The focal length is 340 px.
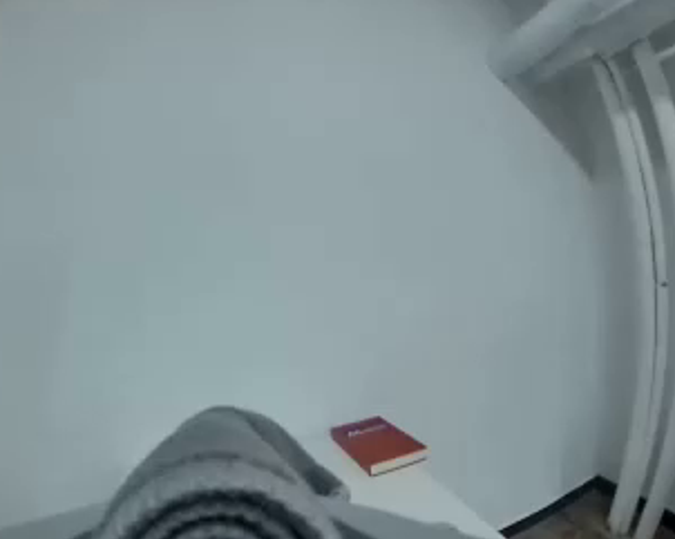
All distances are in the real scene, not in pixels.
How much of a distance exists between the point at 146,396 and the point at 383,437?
697 millimetres

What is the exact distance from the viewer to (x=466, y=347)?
120.8cm

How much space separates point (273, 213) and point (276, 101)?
1.222 feet

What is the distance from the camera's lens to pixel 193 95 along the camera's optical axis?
3.124 feet

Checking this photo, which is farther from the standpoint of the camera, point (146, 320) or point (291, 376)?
point (291, 376)

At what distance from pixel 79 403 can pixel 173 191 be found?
70.3cm

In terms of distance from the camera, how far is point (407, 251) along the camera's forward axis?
1153mm

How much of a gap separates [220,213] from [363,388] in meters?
0.694

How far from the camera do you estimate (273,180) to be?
3.332 ft

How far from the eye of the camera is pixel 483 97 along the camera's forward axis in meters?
1.357

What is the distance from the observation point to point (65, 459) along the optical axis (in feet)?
2.247

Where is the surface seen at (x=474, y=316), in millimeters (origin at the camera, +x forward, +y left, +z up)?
(1231, -491, -154)

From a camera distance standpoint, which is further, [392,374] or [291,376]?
[392,374]

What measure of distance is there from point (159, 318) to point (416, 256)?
0.834 m

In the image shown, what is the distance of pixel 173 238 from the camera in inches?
34.97

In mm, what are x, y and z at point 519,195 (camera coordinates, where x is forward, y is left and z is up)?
(1367, -723, 296)

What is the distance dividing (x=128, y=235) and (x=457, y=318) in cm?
109.5

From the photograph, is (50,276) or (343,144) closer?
(50,276)

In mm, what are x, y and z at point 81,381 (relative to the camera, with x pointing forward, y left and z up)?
(740, 721, -312)

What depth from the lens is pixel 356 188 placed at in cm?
110.9

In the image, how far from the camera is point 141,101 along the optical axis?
0.890m
